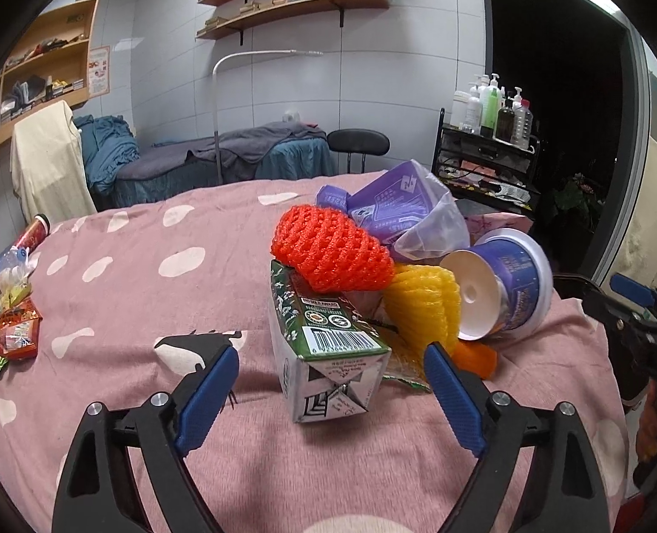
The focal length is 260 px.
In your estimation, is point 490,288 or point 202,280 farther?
point 202,280

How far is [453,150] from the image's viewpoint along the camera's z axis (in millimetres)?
718

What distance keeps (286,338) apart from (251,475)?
0.083 metres

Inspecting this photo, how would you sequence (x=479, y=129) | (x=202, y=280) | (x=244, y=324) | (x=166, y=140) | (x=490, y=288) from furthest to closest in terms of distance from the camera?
(x=166, y=140) → (x=479, y=129) → (x=202, y=280) → (x=244, y=324) → (x=490, y=288)

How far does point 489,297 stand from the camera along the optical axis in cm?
14.1

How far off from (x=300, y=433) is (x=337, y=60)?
1523 millimetres

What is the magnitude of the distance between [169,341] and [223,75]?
6.277 feet

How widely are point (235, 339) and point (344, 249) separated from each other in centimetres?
9.6

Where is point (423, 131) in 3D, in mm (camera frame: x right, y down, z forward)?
(473, -684, 1125)

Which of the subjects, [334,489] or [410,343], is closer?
[334,489]

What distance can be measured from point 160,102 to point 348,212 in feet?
8.291

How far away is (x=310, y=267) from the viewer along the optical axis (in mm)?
142

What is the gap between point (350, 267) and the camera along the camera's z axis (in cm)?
14.6

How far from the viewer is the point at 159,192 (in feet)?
3.429

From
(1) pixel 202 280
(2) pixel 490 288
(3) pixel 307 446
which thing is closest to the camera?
(3) pixel 307 446

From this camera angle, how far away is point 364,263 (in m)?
0.149

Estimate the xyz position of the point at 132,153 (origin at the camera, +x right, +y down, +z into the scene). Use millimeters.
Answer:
(-1394, -819, 1346)

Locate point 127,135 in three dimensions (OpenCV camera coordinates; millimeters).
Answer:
(-1695, -1126, 1507)

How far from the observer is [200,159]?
2.776ft

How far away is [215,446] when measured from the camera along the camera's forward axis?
0.117 metres

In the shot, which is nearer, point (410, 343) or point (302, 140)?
point (410, 343)

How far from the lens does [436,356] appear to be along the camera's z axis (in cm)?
9.8

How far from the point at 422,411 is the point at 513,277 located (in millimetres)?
103
